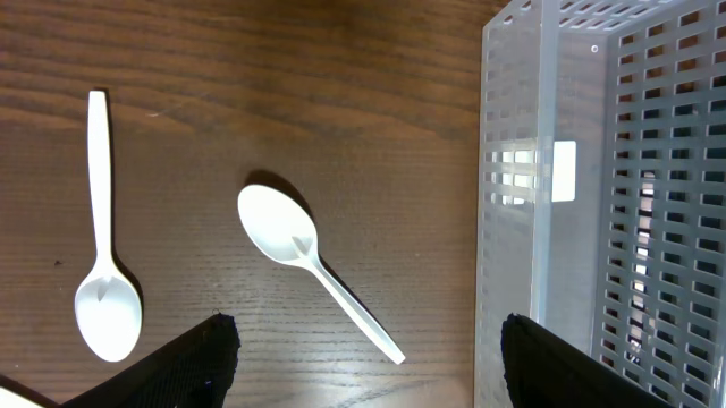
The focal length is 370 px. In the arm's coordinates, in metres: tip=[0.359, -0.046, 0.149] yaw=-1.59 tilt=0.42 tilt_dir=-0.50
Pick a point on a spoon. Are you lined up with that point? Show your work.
Spoon: pixel (278, 224)
Spot straight below the gripper: (317, 234)
Error right in the picture ≈ -0.025 m
Error up in the picture ≈ 0.007 m
Picture right, in the arm's axes = (cos(yaw), sin(yaw)) = (cos(-1.59), sin(-1.59)) = (-0.019, -1.000)
Picture up, in the arm's axes = (-sin(yaw), cos(yaw)) = (1.000, -0.019)
Move = error right × picture right + error up × picture up = -0.025 × (-0.019, -1.000) + 0.007 × (1.000, -0.019) = (0.007, 0.025) m
Goal = tip + move = (0.359, -0.046) + (0.007, 0.025) = (0.366, -0.021) m
Distance to move = √(0.007² + 0.025²) = 0.026 m
Lined up (within 0.02 m)? 0.026 ≥ 0.02, so no
